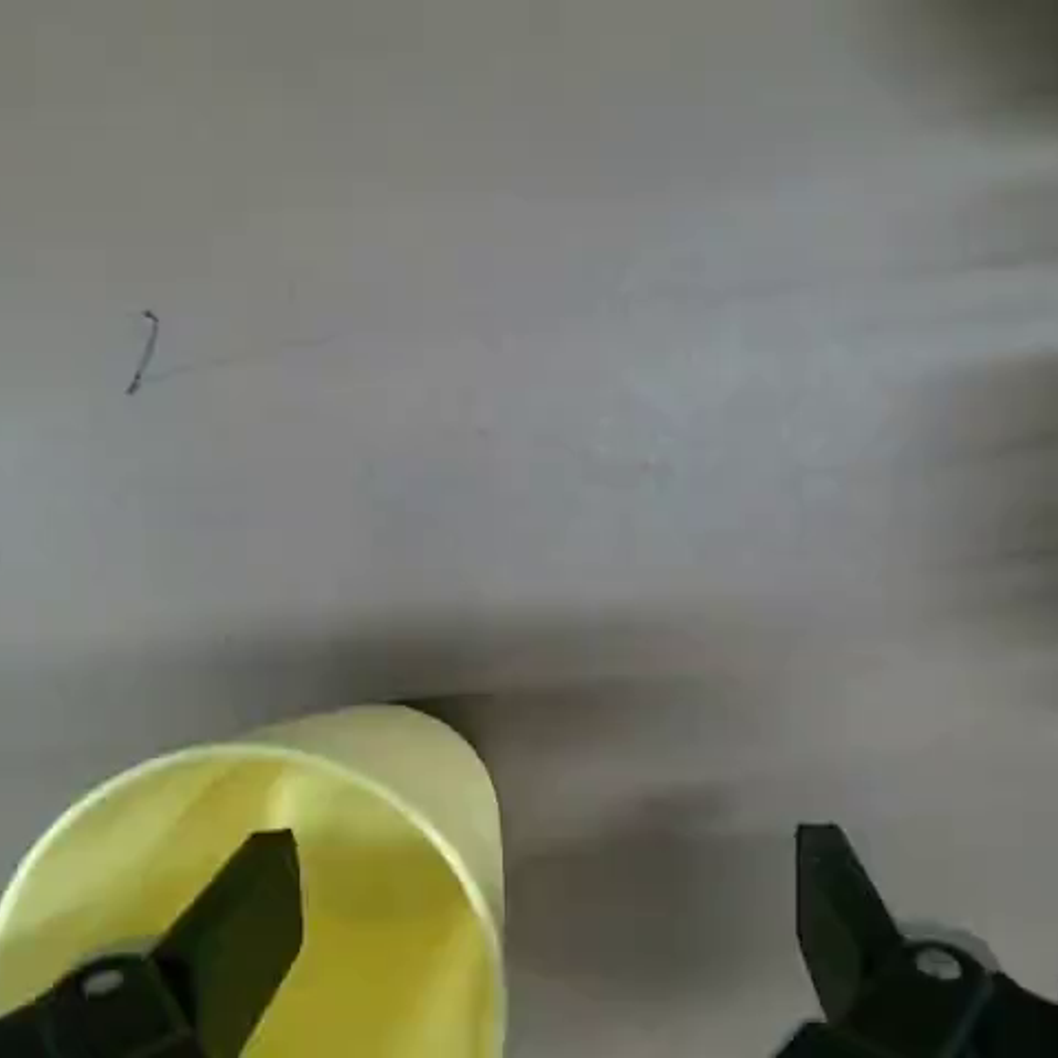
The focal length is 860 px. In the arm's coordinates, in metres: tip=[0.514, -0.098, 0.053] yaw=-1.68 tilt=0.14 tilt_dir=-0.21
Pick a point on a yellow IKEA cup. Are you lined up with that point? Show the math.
Yellow IKEA cup: pixel (380, 900)
Going straight down, the gripper lands at: (564, 765)
Offset right in the image ~ -0.043 m
Offset up in the image ~ -0.030 m
Image right, in the arm's axes = (cos(yaw), sin(yaw)) = (cos(-1.68), sin(-1.68)) = (-0.109, -0.994)
Image up, in the arm's axes = (-sin(yaw), cos(yaw)) = (0.994, -0.109)
Move = offset right * image right + offset up * image up = -0.043 * (-0.109, -0.994) + (-0.030) * (0.994, -0.109) = (-0.025, 0.046) m
New position = tip + move = (0.514, -0.098) + (-0.025, 0.046) = (0.489, -0.052) m
Length of the move = sqrt((-0.025)**2 + 0.046**2) = 0.052 m
Lined up (within 0.02 m)? 0.052 >= 0.02, so no
